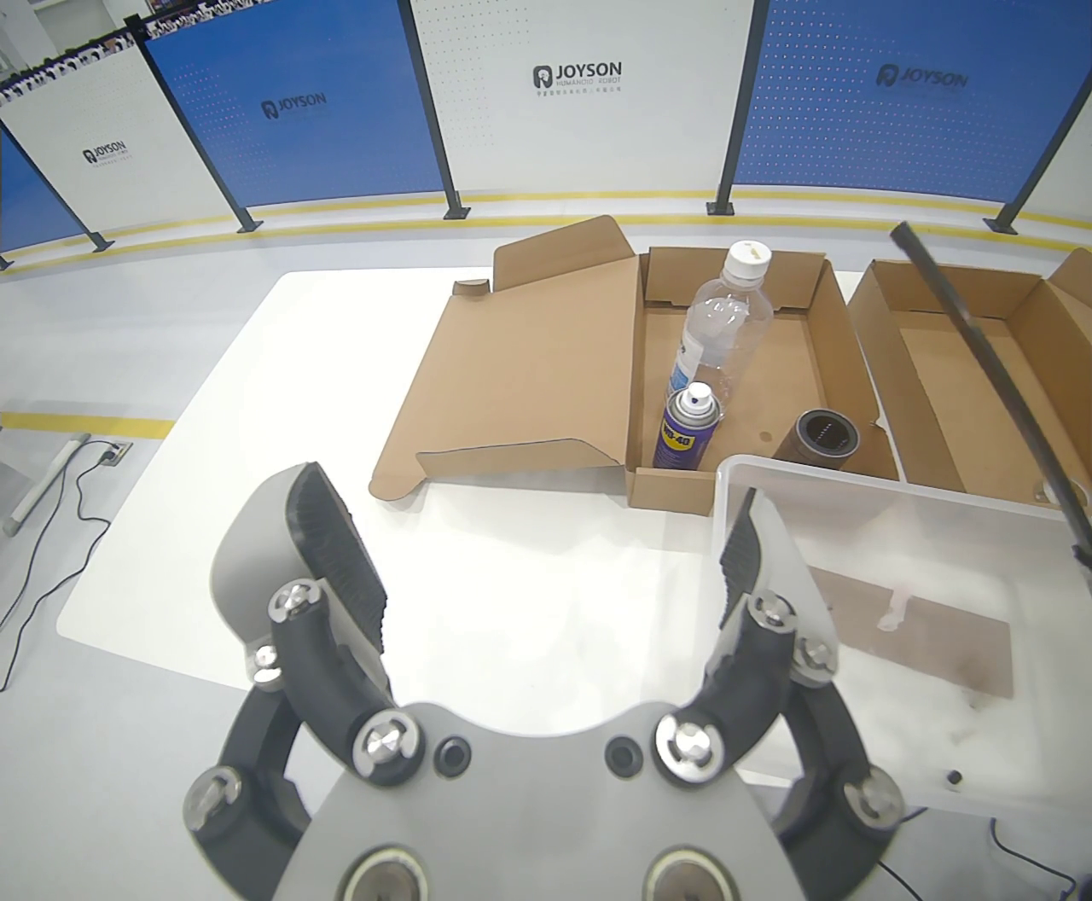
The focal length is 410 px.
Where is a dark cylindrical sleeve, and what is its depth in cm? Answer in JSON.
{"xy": [823, 437], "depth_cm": 34.7}
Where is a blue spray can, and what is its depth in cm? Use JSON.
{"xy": [688, 426], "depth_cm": 32.0}
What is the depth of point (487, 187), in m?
2.249
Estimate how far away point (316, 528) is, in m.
0.096
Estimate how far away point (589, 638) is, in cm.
33.7
